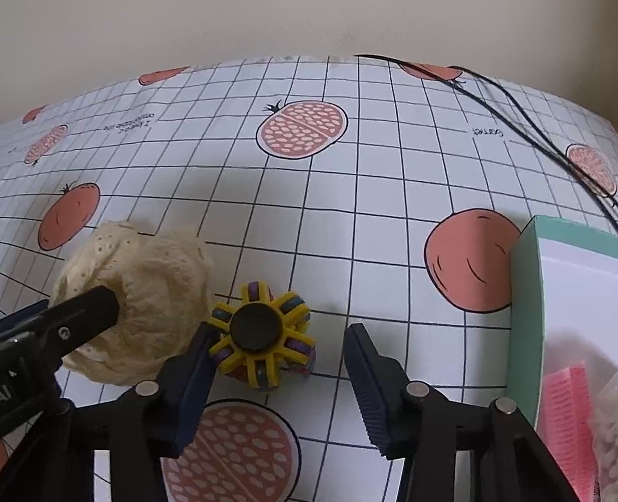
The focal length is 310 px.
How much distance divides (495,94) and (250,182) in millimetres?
232

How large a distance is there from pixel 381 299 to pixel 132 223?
150 millimetres

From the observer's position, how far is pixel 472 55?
0.812ft

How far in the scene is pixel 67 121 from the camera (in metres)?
0.267

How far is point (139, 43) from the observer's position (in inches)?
10.39

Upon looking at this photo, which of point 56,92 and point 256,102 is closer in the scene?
point 256,102

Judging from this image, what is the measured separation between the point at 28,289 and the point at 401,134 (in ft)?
0.940

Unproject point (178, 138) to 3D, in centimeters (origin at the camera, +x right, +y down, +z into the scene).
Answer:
(-9.6, -8.4, 20.7)

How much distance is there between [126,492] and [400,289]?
0.128 meters

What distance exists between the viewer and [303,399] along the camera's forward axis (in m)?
0.118

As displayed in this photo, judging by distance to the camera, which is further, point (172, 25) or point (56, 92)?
point (56, 92)

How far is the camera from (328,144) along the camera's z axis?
0.188 meters

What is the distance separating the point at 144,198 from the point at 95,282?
0.275 feet

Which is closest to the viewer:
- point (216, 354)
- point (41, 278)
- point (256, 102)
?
point (216, 354)

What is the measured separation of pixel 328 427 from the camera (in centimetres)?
11.0

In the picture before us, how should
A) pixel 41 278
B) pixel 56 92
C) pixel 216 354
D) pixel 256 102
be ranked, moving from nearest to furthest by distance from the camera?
pixel 216 354 < pixel 41 278 < pixel 256 102 < pixel 56 92

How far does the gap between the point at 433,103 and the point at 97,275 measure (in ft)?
0.808

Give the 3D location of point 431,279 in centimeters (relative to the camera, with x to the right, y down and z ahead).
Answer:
(5.8, 1.3, 13.9)

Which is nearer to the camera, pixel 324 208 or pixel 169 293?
pixel 169 293

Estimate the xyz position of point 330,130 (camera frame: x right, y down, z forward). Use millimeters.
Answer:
(16, -79, 195)

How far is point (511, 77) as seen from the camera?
25.3 cm

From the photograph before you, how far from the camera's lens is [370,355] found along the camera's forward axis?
95 mm

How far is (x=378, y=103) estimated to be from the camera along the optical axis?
20.9 cm
